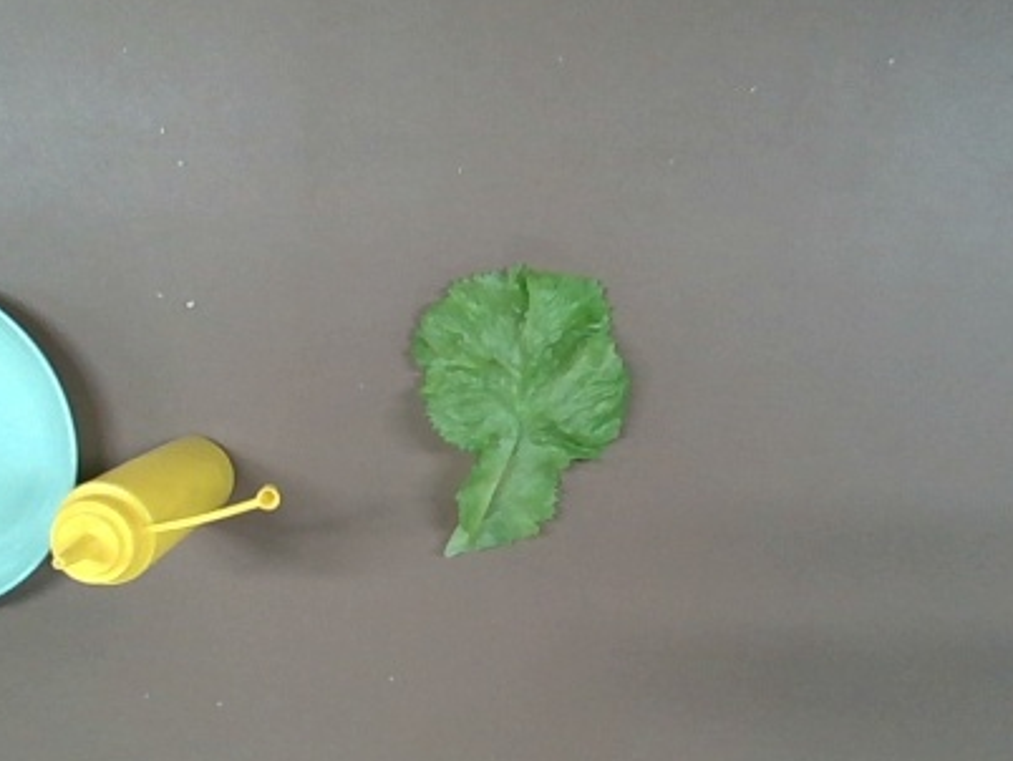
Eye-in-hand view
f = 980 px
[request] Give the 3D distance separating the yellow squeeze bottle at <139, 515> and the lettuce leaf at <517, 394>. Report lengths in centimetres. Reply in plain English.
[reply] In the real scene, the yellow squeeze bottle at <139, 515> and the lettuce leaf at <517, 394> are separated by 21.4 cm, point to point.
